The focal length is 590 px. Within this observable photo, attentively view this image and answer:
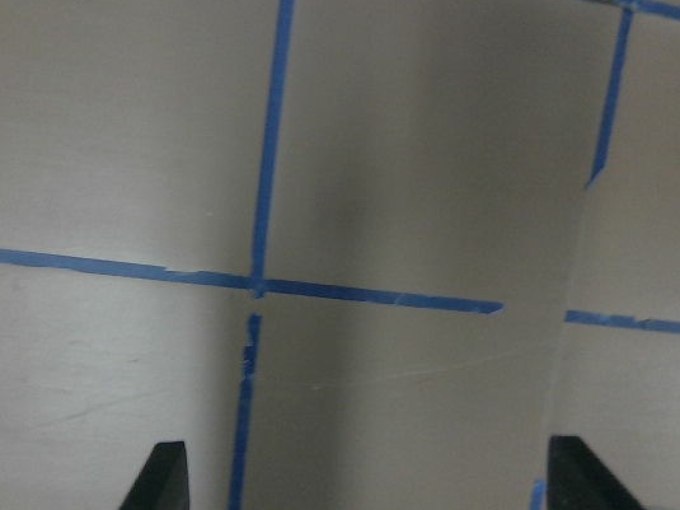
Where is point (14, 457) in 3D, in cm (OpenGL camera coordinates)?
(-22.8, -14.2, -40.8)

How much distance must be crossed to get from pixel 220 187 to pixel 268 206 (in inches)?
1.40

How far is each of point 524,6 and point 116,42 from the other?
0.923 ft

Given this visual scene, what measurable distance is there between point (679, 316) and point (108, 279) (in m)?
0.440

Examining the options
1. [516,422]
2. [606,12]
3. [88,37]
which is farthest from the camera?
[516,422]

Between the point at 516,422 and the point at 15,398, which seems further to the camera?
the point at 516,422

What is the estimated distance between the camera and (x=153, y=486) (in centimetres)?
12.3

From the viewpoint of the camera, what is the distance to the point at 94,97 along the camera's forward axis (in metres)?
0.377

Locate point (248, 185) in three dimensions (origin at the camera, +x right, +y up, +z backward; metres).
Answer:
(-0.063, 0.048, -0.404)

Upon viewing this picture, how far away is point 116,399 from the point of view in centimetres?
41.4

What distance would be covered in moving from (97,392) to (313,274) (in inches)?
6.80

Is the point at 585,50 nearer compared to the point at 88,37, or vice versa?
the point at 88,37

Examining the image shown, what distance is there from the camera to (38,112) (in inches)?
14.65

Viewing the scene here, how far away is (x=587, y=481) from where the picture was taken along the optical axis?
0.415 ft

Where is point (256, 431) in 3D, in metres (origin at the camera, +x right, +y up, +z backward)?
(-0.062, -0.130, -0.436)

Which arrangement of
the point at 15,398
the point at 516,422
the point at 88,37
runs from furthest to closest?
the point at 516,422 > the point at 15,398 > the point at 88,37

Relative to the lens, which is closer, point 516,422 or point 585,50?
point 585,50

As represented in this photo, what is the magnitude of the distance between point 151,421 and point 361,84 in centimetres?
28.1

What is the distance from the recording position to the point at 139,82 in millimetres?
380

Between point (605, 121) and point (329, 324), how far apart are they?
255 millimetres

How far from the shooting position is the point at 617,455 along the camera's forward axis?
0.495 m

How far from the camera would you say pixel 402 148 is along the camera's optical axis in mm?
419

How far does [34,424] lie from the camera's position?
40.7 centimetres
